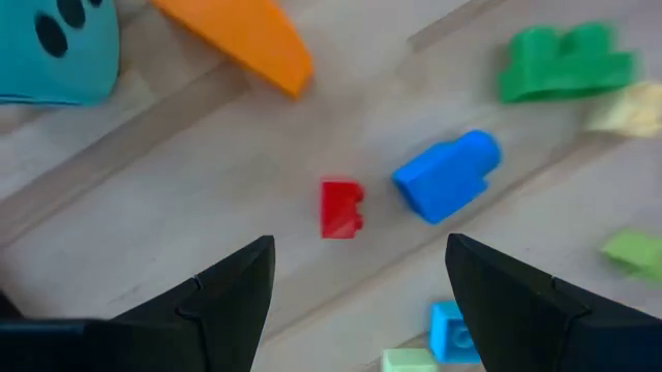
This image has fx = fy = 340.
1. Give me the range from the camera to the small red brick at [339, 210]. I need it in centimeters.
18.7 centimeters.
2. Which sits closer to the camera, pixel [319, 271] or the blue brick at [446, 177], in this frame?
The blue brick at [446, 177].
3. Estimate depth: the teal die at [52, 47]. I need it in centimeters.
14.3 centimeters.
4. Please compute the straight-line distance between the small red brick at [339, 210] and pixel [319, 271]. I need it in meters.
0.057 meters.
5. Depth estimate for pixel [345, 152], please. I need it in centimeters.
21.2 centimeters.
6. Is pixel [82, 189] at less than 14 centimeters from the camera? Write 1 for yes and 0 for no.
0
